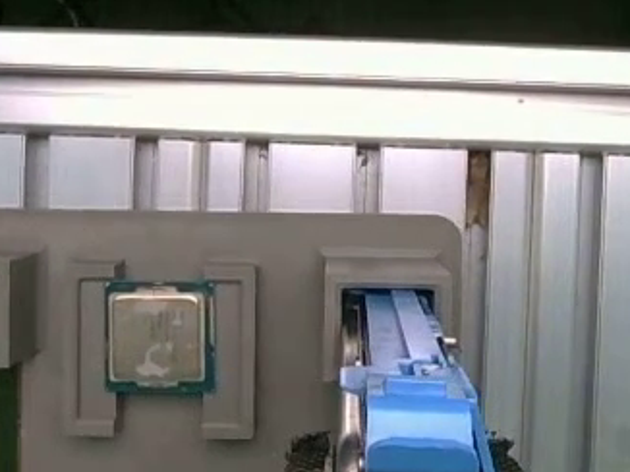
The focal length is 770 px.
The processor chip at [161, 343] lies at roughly 25.4 cm from the camera.
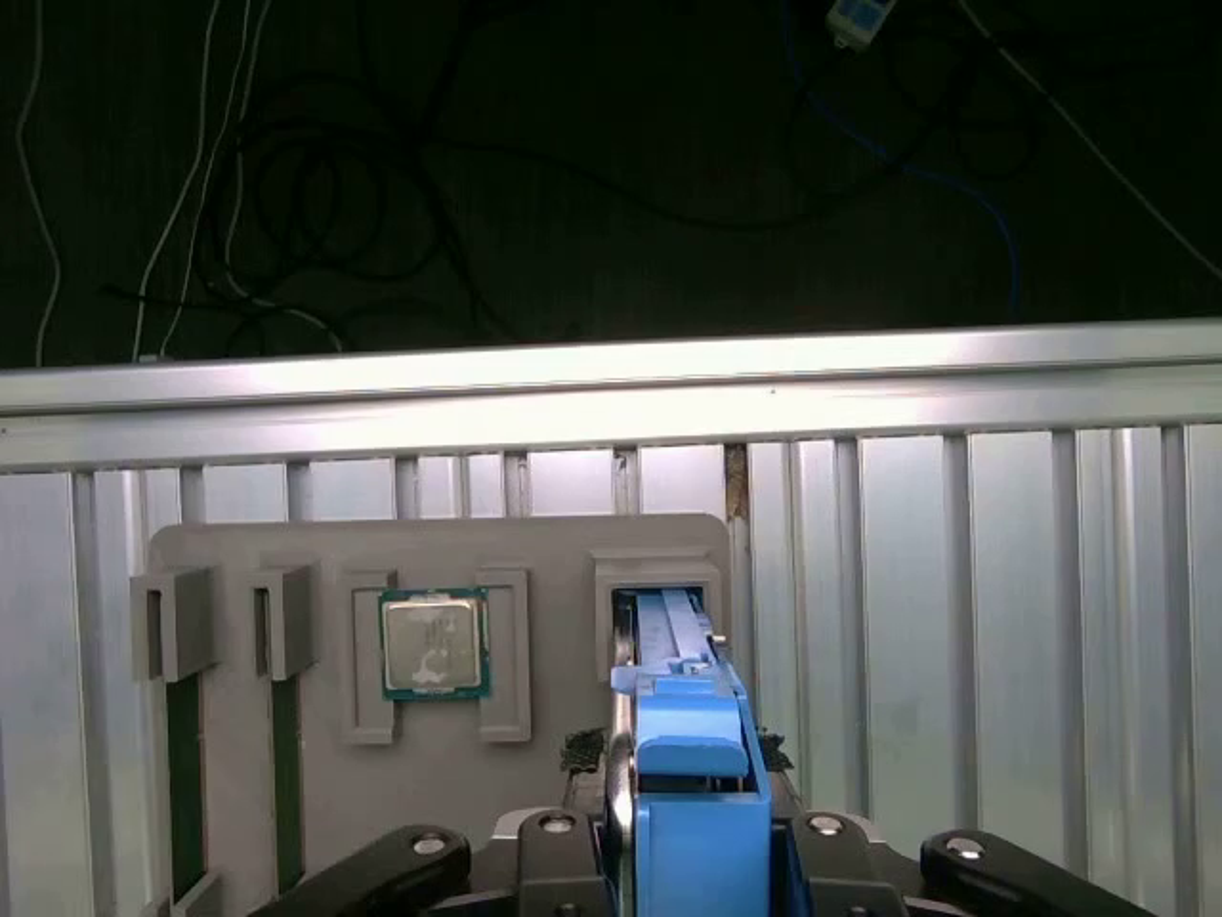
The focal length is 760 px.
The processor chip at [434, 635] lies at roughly 25.4 cm from the camera.
